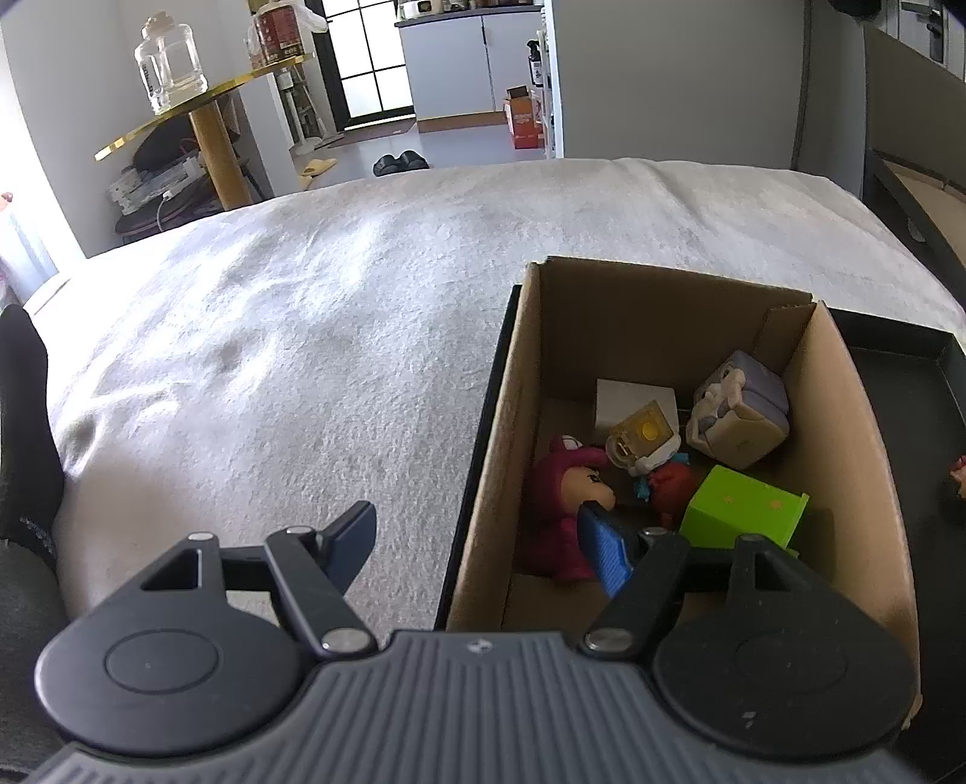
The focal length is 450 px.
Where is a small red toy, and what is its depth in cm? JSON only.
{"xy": [565, 480], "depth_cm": 18.8}
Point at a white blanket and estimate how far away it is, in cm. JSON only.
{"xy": [253, 371], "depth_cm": 34.4}
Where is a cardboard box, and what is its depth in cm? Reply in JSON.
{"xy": [528, 134], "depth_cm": 185.6}
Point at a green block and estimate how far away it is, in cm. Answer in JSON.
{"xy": [732, 505], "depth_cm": 16.1}
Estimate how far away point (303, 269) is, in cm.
46.7
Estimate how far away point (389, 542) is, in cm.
22.5
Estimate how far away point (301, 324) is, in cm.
38.1
